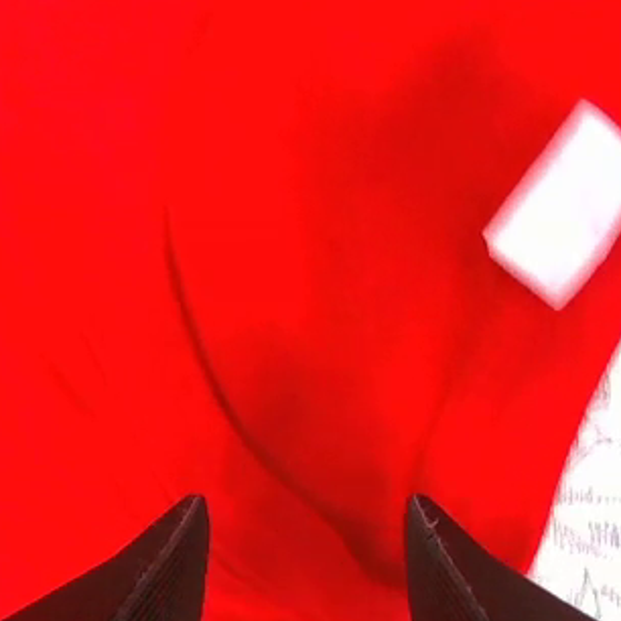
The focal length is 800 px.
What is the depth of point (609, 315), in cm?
14.6
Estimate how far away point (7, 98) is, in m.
0.138
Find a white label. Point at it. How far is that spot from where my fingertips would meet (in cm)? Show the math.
Where the fingertips would meet: pixel (303, 511), depth ≈ 14.9 cm
White label: pixel (565, 205), depth ≈ 13.4 cm
Forward = object depth - fingertip depth = 13.4 - 14.9 = -1.5 cm
Right of the fingertips ≈ 4.4 cm
Down from the fingertips ≈ -5.3 cm
Straight-line distance = √(forward² + right² + down²) = √((-1.5)² + 4.4² + (-5.3)²) = 7.0 cm
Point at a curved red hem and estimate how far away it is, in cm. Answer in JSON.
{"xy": [311, 520], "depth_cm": 16.9}
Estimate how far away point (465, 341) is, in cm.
15.0
